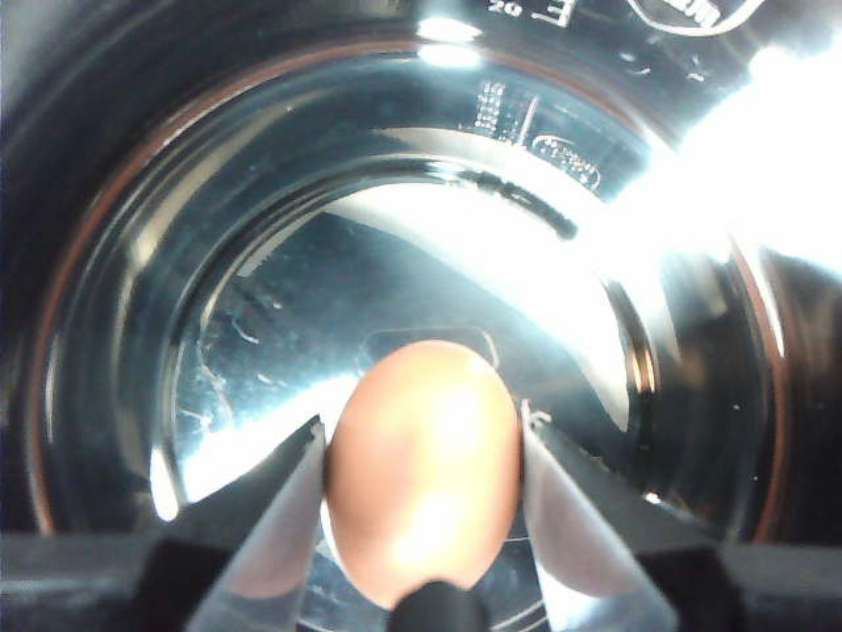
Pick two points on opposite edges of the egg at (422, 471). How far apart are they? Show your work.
Real span ≈ 3.9 cm
Endpoints: (327, 489), (519, 454)
Apparent span = √((519 − 327)² + (489 − 454)²) = 195 px
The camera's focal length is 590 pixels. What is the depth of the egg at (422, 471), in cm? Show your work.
Depth = focal length × real span / apparent span = 590 × 3.9 / 195 = 11.8 cm
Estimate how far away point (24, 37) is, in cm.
9.7
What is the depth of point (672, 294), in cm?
16.2
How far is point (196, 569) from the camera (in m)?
0.067
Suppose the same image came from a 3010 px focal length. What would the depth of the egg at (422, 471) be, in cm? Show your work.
Depth = focal length × real span / apparent span = 3010 × 3.9 / 195 = 60.2 cm
